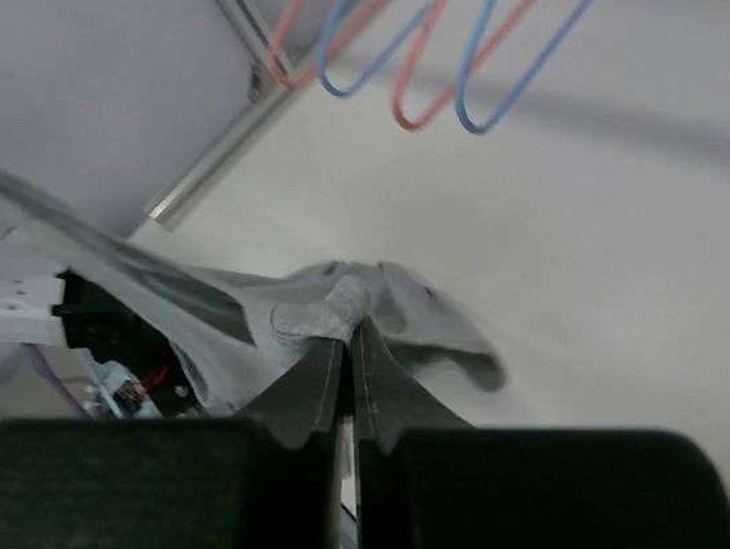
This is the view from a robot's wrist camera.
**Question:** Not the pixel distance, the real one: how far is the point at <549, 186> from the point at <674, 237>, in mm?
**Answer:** Somewhere around 131 mm.

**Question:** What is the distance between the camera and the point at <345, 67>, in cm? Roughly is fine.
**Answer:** Looks like 82 cm.

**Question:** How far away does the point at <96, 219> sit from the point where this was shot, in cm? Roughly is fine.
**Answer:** Its depth is about 81 cm.

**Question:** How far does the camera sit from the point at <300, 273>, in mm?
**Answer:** Its depth is about 605 mm.

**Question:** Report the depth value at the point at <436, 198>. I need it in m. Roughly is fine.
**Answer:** Depth: 0.60 m.

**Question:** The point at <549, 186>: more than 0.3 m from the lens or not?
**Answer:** yep

